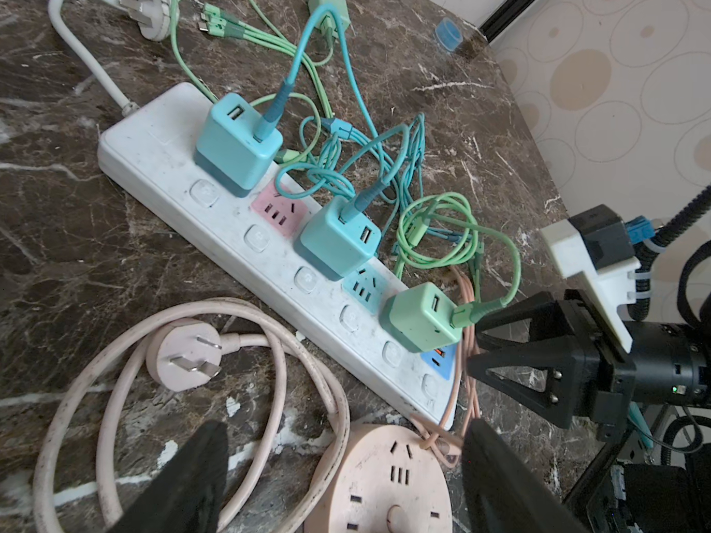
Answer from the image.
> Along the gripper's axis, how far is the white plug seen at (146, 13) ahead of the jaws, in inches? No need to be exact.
10in
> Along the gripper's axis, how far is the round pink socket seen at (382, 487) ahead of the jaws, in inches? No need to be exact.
3in
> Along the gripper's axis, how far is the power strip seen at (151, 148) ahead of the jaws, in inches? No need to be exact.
6in
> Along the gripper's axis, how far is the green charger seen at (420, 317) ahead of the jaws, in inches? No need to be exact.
5in
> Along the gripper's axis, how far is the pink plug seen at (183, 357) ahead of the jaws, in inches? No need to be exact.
3in
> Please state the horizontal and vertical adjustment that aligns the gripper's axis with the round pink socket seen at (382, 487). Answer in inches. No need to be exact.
1in right and 5in down
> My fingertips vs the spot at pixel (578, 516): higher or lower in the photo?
Higher
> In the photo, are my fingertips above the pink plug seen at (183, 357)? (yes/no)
No
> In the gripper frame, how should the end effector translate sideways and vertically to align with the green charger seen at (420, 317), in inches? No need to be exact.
2in right and 2in down
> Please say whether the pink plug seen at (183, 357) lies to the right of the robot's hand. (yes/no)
No
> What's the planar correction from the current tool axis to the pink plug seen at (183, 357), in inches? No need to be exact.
3in left and 2in down
